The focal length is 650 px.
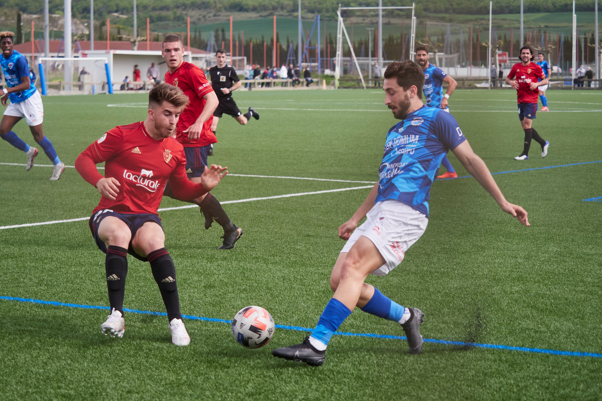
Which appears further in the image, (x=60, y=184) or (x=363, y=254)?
(x=60, y=184)

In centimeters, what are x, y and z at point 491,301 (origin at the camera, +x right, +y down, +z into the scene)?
(124, 66, 422)

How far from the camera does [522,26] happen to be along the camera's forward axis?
2.57 m

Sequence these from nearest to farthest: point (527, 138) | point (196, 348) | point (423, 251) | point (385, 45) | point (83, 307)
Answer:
1. point (196, 348)
2. point (83, 307)
3. point (423, 251)
4. point (527, 138)
5. point (385, 45)

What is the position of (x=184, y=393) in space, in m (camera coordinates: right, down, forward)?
(-0.52, 0.87, 2.93)

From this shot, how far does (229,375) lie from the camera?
313 cm

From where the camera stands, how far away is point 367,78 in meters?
52.1

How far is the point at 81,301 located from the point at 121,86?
136ft

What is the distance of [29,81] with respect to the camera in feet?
30.7

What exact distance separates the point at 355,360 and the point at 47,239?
3.72 meters

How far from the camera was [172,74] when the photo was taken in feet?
20.2

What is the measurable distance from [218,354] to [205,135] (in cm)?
308

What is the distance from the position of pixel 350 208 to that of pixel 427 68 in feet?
11.6

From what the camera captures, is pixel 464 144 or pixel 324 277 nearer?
pixel 464 144

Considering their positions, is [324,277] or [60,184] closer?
[324,277]

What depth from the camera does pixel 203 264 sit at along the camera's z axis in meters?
5.21

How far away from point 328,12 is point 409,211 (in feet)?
5.30

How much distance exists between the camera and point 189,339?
3.53 m

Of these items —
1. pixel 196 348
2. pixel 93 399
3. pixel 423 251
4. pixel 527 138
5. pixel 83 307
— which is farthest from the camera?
pixel 527 138

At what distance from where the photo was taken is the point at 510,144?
14.0 metres

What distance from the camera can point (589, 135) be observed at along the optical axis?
599 inches

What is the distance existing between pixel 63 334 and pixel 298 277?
1.74 metres

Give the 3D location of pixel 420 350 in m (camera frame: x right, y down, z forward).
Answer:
(0.62, 0.78, 3.36)
